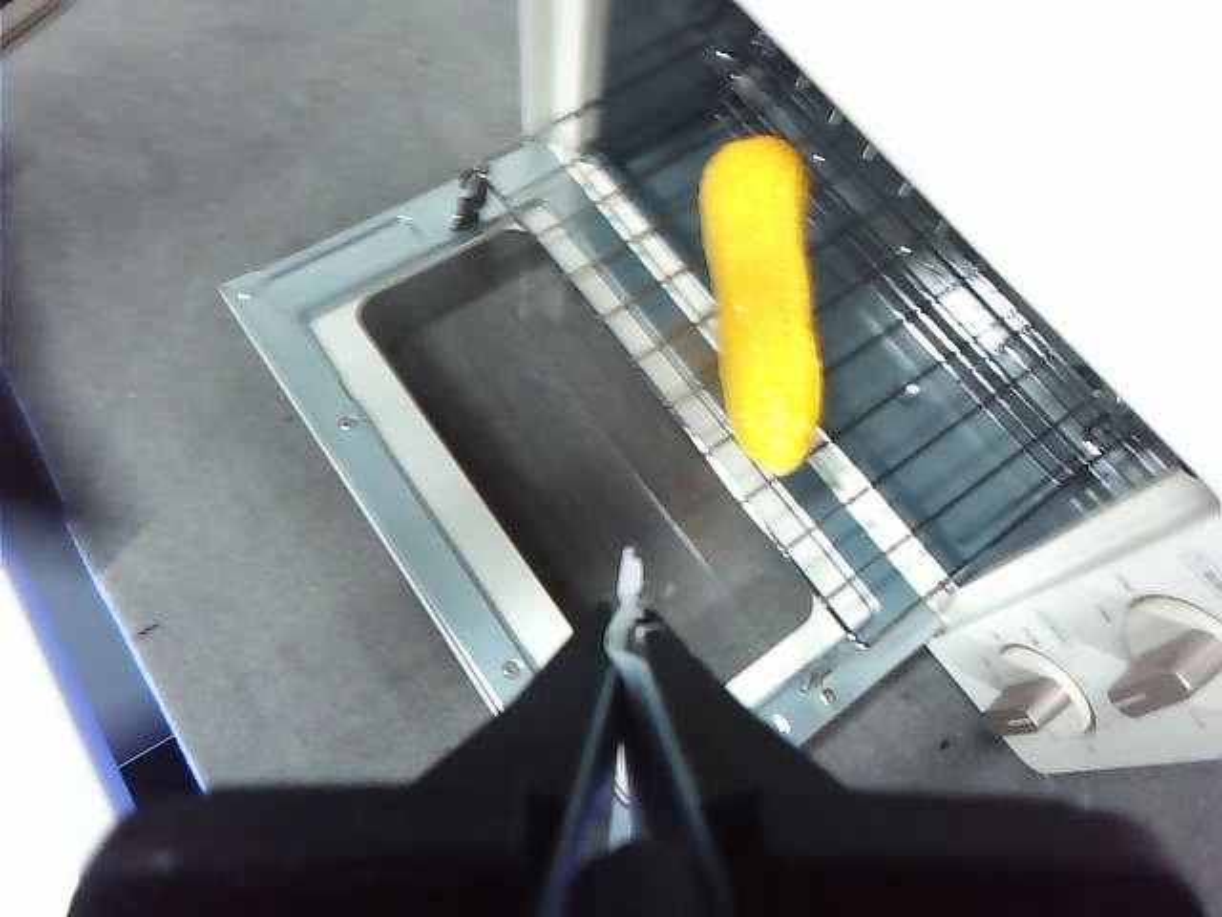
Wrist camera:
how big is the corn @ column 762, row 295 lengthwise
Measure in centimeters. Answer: Approximately 12.8 cm.
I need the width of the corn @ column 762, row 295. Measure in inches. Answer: Around 1.4 in across.
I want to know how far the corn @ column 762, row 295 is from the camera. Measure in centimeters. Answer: 30.6 cm.
